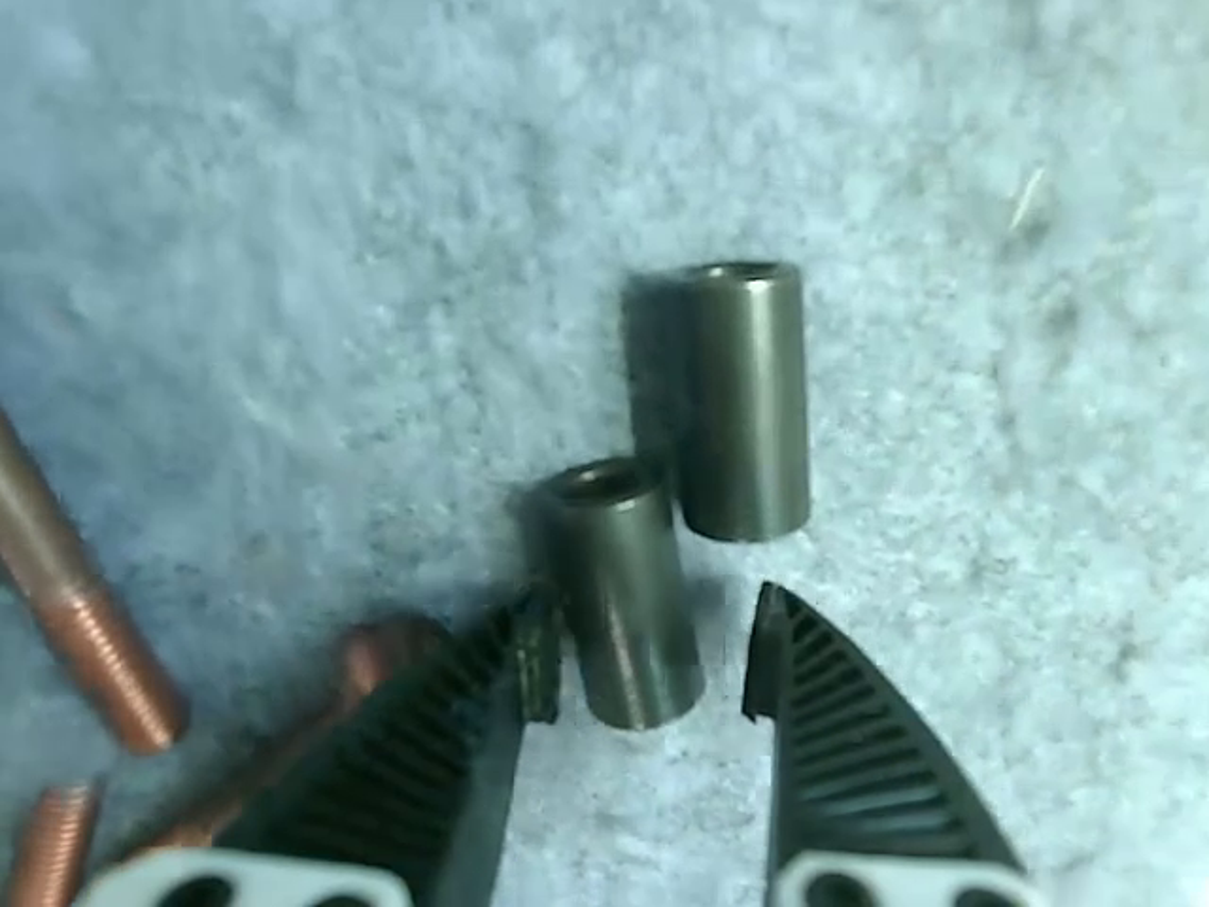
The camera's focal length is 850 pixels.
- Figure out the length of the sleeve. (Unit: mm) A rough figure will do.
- I'd say 38 mm.
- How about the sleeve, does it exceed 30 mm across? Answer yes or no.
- no
